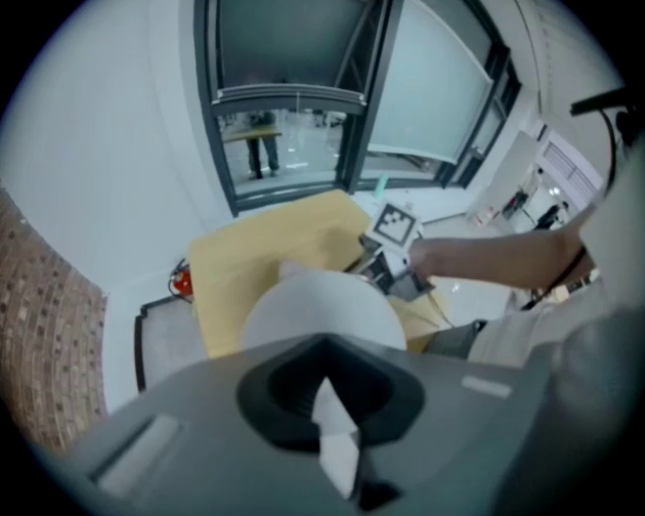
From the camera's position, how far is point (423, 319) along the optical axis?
0.34 metres

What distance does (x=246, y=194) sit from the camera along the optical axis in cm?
105.9

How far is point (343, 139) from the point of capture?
1.03 m

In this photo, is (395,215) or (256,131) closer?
(395,215)

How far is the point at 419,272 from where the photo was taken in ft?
0.74

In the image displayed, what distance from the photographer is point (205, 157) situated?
505 millimetres

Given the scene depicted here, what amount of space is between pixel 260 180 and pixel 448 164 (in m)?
2.38

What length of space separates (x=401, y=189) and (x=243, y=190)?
5.095 feet

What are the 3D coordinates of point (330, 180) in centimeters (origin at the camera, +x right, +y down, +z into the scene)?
(6.7, -68.9, 128.7)

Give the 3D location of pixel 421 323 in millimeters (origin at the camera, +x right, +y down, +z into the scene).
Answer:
(253, 167, 338)

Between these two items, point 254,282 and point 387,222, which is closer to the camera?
point 387,222

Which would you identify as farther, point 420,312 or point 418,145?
point 418,145

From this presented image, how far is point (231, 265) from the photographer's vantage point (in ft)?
1.27

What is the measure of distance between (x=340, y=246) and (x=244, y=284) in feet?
0.93

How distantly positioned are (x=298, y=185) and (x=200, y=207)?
78.5cm

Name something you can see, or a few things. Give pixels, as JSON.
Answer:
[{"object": "windows", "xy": [293, 58]}]

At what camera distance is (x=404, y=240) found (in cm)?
19.9

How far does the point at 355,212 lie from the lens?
0.55m
